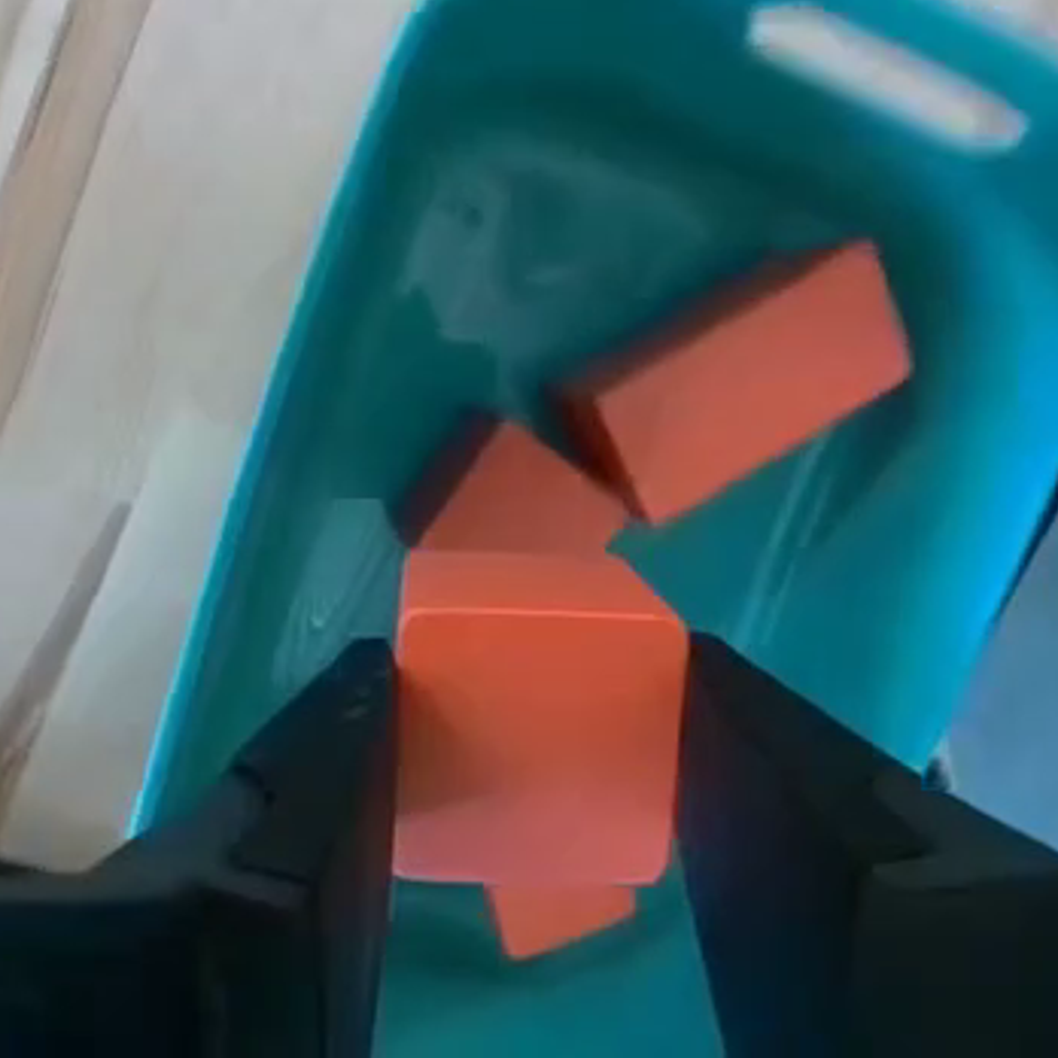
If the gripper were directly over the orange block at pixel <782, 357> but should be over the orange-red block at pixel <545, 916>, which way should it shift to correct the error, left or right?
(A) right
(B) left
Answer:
(B) left
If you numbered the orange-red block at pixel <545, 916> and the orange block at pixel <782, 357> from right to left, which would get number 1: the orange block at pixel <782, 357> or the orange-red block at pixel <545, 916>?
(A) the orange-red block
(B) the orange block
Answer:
(B) the orange block
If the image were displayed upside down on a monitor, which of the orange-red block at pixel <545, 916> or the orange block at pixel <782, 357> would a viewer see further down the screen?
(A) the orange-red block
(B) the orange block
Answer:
(B) the orange block
